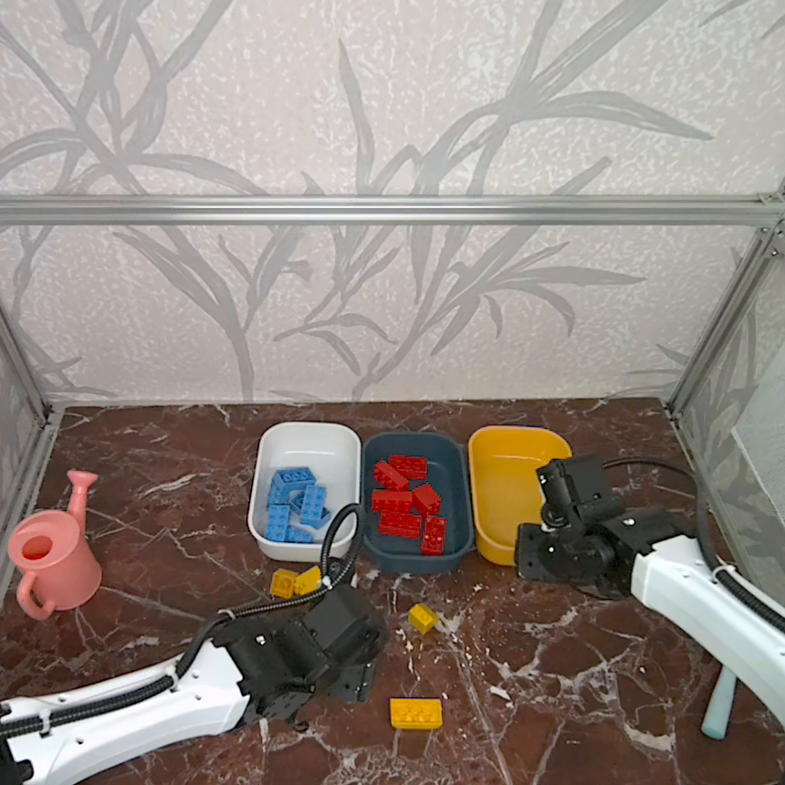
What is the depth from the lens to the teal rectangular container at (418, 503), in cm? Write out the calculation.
Opposite edges: (418, 433), (418, 573)
Real span: about 22.9 cm
Span in pixels = 573 - 433 = 140 px
Focal length: about 670 px
Depth = focal length * real span / span in pixels = 670 * 22.9 / 140 = 109.6 cm
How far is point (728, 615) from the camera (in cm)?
51.5
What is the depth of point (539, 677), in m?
0.91
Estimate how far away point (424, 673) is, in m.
0.91
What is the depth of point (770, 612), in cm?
50.8
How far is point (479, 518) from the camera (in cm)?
99.8
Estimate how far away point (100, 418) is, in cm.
122.0
